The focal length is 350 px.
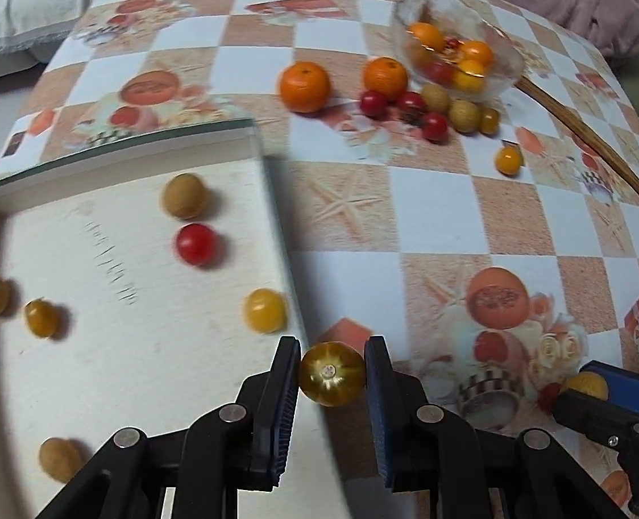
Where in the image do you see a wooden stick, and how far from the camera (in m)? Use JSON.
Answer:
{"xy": [613, 158], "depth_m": 0.274}

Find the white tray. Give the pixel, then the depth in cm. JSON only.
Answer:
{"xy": [102, 380], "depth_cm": 15.5}

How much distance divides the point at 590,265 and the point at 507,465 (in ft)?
0.813

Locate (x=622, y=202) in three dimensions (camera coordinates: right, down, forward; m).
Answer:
(0.320, -0.060, 0.264)

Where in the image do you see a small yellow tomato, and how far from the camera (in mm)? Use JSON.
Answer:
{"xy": [331, 374], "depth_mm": 110}

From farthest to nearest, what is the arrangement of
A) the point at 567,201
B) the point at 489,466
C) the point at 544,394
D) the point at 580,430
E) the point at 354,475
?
1. the point at 567,201
2. the point at 544,394
3. the point at 354,475
4. the point at 580,430
5. the point at 489,466

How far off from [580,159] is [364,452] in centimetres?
33.3

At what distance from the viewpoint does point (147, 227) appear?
190 mm

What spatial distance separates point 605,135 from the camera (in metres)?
0.302

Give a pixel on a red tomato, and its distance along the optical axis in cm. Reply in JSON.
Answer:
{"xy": [196, 244], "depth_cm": 17.1}

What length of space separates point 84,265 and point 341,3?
1.150ft

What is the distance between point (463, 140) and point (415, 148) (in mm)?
47

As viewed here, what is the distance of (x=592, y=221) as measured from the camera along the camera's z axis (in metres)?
0.245

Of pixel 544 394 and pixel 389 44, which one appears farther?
pixel 389 44

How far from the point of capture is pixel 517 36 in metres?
0.342

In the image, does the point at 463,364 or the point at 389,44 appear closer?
the point at 463,364

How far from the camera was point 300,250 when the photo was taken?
20.1 centimetres

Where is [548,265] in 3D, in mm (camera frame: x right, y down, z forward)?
(169, 5, 220)

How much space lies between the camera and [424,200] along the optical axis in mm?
225

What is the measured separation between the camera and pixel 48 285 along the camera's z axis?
167 millimetres

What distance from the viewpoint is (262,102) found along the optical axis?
9.43 inches
